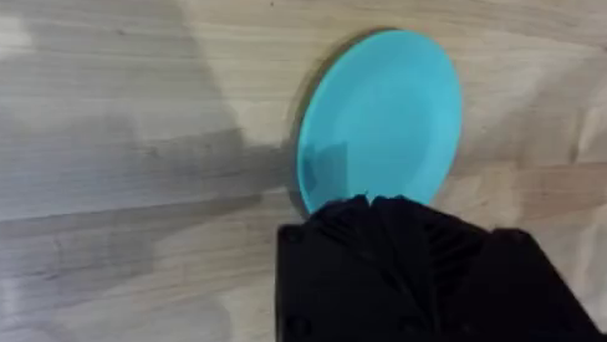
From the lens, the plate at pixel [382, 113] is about 243 millimeters away.
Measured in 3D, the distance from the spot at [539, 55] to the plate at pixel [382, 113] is 145 millimeters.
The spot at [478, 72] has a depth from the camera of 286 millimeters.
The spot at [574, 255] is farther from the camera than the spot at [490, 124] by 136 millimeters.
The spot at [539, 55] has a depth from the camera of 317 millimeters.
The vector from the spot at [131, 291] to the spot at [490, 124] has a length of 244 millimeters.
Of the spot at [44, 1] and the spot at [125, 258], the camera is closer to the spot at [44, 1].
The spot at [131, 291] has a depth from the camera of 194 millimeters.
